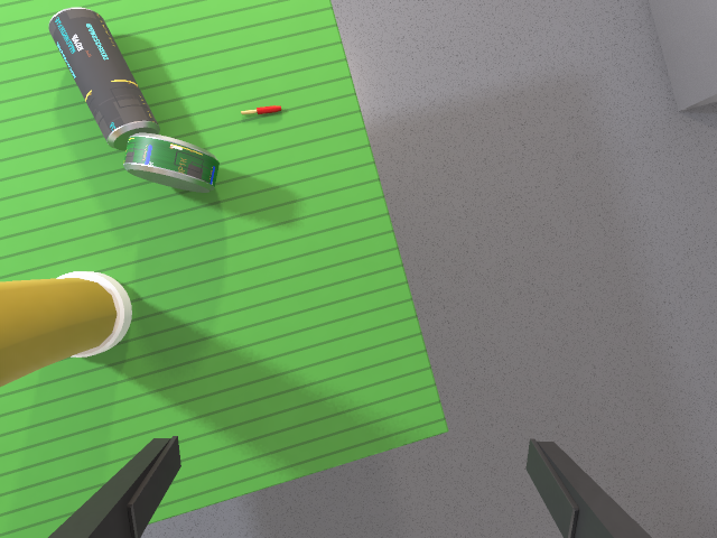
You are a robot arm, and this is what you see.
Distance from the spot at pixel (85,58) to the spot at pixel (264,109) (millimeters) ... 174
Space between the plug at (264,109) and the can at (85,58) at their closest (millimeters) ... 87
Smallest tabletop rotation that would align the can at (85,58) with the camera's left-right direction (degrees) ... 63
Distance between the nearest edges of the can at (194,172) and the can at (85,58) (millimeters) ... 9
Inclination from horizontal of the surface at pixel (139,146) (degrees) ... 25
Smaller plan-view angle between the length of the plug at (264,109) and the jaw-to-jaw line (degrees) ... 9
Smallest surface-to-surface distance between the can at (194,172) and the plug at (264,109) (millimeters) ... 64
